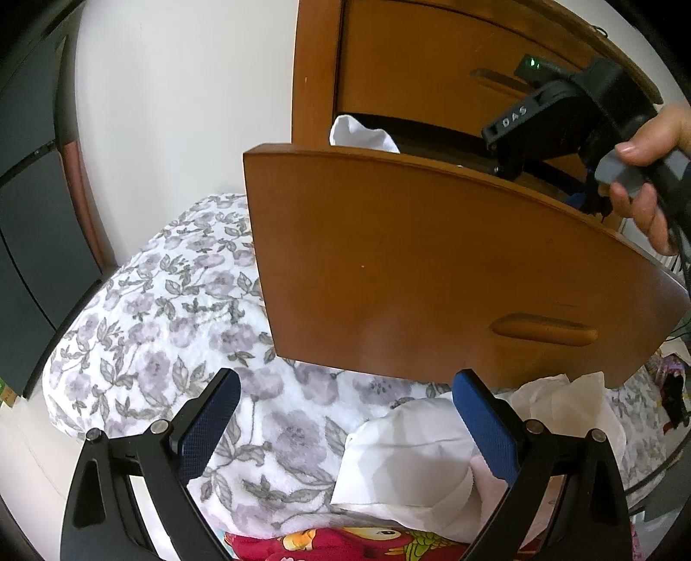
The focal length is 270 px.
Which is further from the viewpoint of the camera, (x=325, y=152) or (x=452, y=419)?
(x=452, y=419)

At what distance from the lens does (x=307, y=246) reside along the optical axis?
12.1 cm

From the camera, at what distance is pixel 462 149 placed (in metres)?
0.328

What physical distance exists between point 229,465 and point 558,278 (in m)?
0.318

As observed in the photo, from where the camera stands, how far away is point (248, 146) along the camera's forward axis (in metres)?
0.628

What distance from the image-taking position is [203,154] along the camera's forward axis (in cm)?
65.5

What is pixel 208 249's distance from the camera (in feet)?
1.599

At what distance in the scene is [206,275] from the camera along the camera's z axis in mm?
429

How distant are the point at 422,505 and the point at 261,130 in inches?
31.33

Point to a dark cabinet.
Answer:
(30,215)

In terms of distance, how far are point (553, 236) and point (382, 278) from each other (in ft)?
0.288

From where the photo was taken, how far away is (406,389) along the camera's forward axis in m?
0.304

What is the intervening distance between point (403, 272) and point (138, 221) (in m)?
1.230

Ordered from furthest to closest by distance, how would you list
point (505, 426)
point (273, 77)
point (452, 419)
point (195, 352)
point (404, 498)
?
point (273, 77) > point (195, 352) > point (452, 419) > point (404, 498) > point (505, 426)

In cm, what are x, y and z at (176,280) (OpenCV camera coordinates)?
(-30.8, -2.8, 41.5)

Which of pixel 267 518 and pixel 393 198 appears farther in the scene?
pixel 267 518

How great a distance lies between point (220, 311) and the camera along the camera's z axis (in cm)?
37.2

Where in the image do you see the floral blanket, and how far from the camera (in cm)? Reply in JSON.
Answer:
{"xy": [172, 302], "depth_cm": 37.5}

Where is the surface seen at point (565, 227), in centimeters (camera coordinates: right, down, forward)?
(10.1, -3.2, 8.7)
